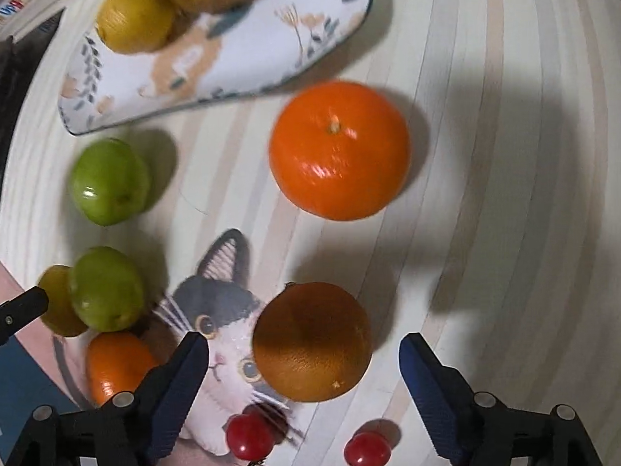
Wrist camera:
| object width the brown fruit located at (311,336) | 2.0 in |
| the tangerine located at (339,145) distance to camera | 4.4 in |
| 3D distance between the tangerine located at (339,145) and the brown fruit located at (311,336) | 2.9 in |
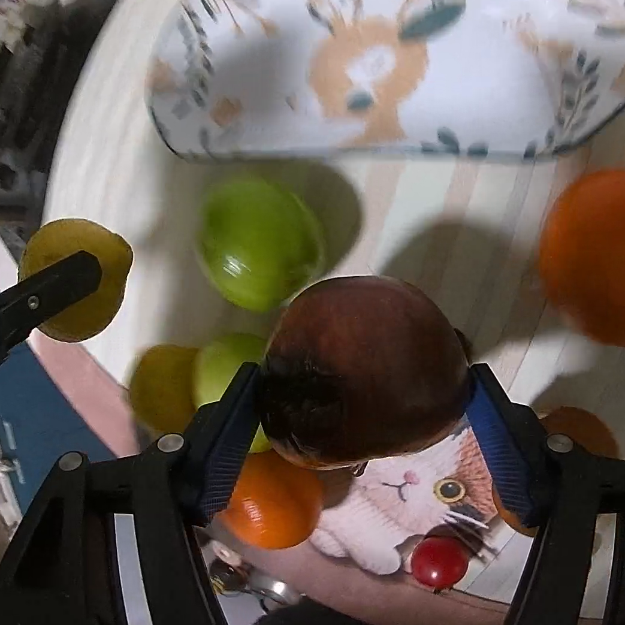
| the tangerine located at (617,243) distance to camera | 3.8 in |
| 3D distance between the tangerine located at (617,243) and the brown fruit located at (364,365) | 3.4 in |
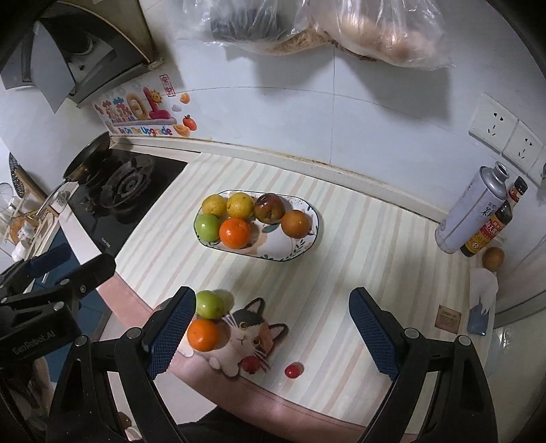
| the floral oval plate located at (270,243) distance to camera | 17.2 in |
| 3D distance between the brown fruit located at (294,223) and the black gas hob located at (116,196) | 24.6 in |
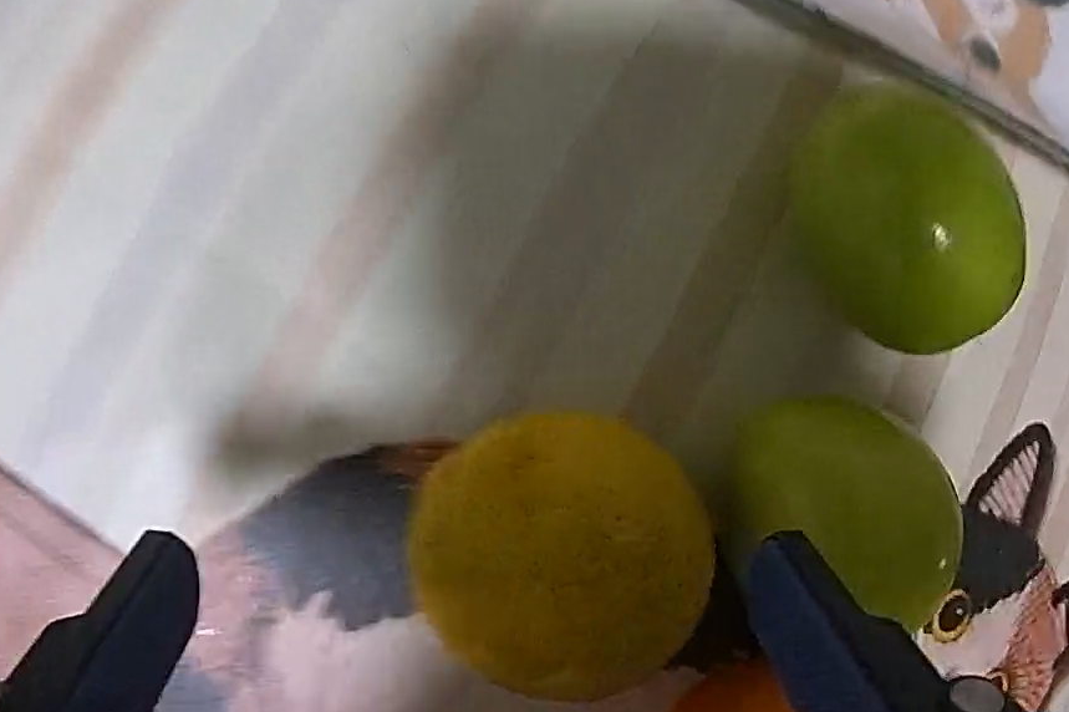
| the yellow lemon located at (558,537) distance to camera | 4.9 in |
